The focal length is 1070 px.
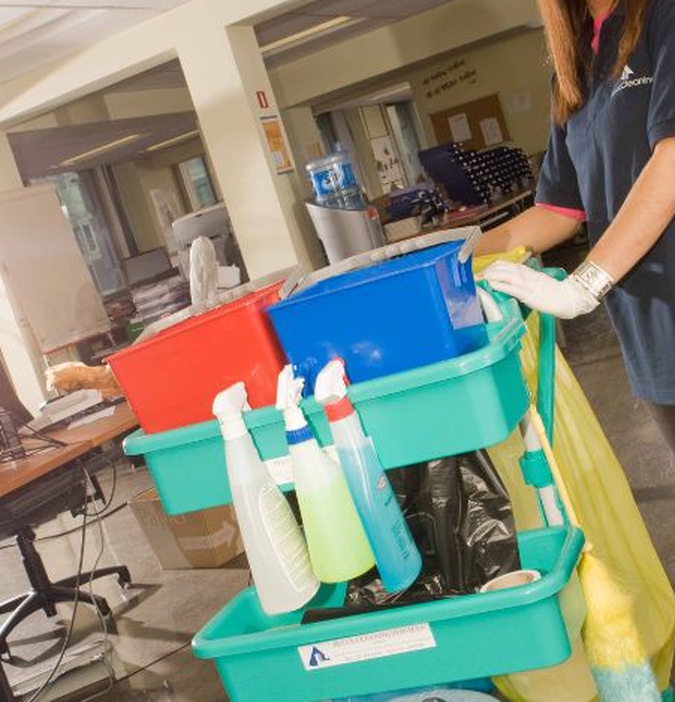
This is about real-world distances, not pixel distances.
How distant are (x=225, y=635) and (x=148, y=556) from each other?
358 centimetres

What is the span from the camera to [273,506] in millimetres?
1379

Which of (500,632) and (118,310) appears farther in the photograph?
(118,310)

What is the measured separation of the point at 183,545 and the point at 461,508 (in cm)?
303

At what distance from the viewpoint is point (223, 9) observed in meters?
6.27

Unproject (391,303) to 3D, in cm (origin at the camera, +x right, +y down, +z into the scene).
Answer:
(7, -6, 131)

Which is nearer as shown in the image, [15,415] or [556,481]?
[556,481]

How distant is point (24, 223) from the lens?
277 inches

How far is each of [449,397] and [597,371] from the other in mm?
4616

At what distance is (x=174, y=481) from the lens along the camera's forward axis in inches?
59.8

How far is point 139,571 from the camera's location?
471cm

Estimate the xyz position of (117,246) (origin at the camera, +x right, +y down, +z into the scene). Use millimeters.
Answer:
(-2684, -1267, 13177)

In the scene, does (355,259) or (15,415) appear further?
(15,415)

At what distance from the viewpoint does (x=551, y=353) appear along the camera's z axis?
164cm

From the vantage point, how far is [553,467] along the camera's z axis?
1482 millimetres

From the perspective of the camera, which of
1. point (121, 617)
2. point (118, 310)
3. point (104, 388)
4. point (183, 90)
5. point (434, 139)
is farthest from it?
point (434, 139)

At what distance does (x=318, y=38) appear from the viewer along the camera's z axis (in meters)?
9.87

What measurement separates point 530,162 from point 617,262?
8551mm

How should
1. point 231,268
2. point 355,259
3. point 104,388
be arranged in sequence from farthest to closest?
point 231,268 → point 104,388 → point 355,259

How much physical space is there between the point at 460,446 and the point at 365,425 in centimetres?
12

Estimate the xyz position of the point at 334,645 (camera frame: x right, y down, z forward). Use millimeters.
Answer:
(-4, 378, 1349)

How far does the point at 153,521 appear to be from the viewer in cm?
454

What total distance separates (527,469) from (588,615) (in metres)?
0.22
